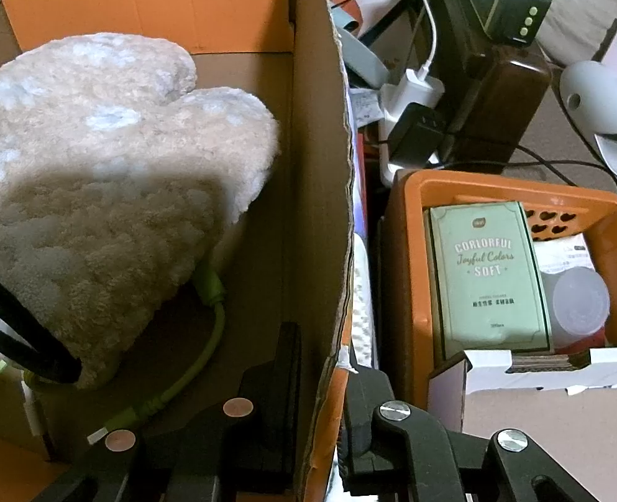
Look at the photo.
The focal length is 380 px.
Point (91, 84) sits 15.5 centimetres from the camera.
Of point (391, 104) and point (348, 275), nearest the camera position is point (348, 275).
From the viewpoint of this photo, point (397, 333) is 26.2 centimetres away.
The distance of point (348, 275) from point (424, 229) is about 21.8 centimetres.
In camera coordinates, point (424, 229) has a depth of 28.3 centimetres.
